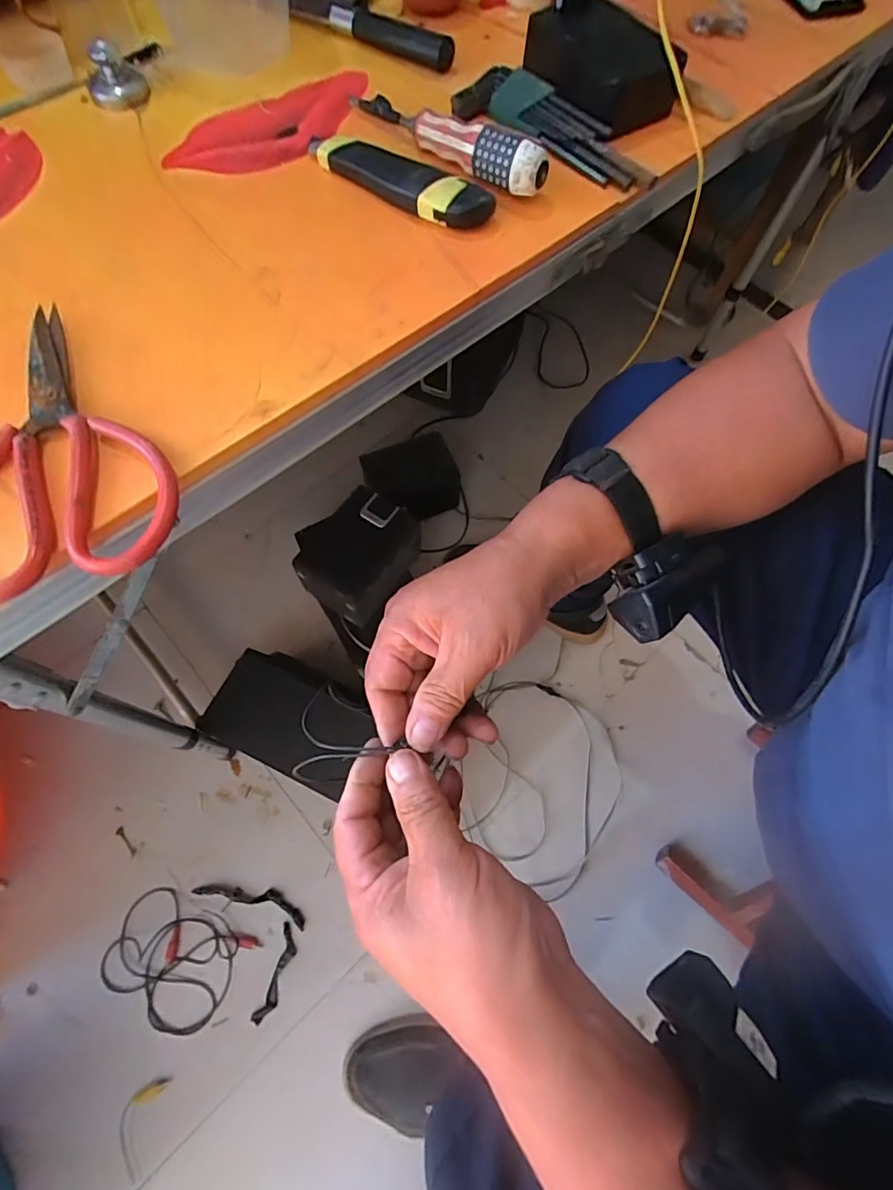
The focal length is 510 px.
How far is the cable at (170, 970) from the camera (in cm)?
62.0
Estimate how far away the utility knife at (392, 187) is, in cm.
37.2
